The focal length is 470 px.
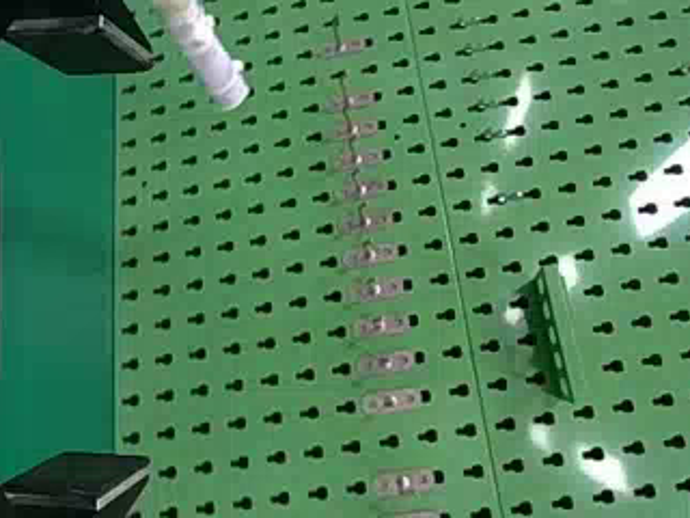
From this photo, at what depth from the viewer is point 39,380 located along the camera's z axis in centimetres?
57.0

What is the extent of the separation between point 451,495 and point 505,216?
37.4 cm

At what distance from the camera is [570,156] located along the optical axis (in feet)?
2.105

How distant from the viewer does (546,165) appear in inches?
25.43

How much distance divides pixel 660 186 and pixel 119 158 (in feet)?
2.683

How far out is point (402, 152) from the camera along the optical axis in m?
0.692

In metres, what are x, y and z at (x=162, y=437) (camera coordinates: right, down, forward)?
(-0.251, 0.248, 0.668)

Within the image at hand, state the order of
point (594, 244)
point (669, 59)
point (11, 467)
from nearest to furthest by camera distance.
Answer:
1. point (11, 467)
2. point (594, 244)
3. point (669, 59)

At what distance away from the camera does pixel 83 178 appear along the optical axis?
0.701 m

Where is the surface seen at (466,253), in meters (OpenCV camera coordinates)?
(0.170, -0.007, 0.636)

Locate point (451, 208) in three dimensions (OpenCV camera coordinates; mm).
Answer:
(154, -72, 656)

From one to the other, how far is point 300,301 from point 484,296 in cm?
26.1

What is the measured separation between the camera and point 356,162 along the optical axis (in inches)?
27.55

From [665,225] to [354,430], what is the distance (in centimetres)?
50.3

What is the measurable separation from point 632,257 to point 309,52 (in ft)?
1.924

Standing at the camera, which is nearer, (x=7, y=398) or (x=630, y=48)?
(x=7, y=398)

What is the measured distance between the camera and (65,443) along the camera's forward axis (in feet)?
1.927

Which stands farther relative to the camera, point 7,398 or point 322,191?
point 322,191

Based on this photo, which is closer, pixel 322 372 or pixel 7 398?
pixel 7 398

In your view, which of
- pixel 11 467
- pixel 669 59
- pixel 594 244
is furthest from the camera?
pixel 669 59

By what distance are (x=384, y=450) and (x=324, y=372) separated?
128 mm

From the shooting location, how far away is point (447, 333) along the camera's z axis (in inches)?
24.24

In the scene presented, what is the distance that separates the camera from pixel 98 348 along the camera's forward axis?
0.672 metres
